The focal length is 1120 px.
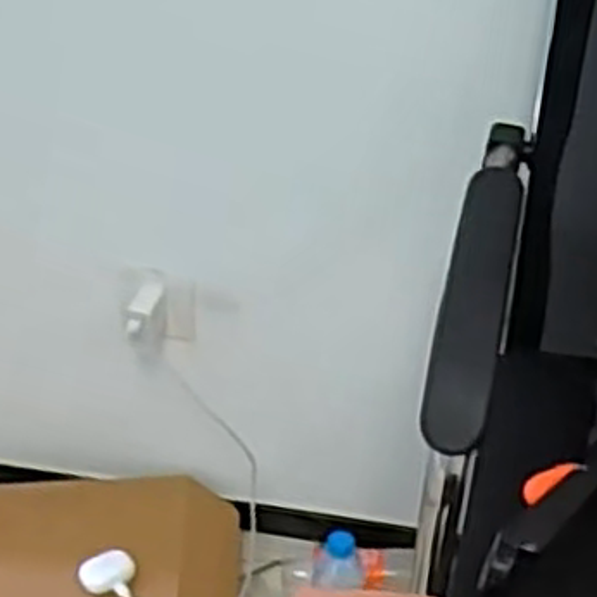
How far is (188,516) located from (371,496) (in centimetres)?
22.7

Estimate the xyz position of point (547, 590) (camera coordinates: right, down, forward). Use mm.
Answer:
(187, 220, 810)

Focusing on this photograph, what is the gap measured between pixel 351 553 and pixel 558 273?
42.1 centimetres

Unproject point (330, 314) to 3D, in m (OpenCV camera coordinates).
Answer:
(0.038, 0.020, 1.302)

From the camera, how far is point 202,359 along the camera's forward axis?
1.326m

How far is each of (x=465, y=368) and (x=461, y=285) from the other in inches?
2.55

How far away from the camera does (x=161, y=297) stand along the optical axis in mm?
1285

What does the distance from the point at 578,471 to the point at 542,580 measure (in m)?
0.088

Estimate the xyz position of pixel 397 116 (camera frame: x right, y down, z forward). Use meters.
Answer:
(0.113, -0.201, 1.268)

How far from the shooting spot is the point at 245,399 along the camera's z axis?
1306 mm

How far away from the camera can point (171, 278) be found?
1.287 meters

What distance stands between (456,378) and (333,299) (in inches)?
22.86

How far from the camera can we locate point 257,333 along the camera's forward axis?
4.319 feet

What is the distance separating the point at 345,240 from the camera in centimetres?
129.2

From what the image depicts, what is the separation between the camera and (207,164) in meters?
1.329

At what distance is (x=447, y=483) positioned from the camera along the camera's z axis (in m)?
0.740

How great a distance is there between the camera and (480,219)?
0.842 m
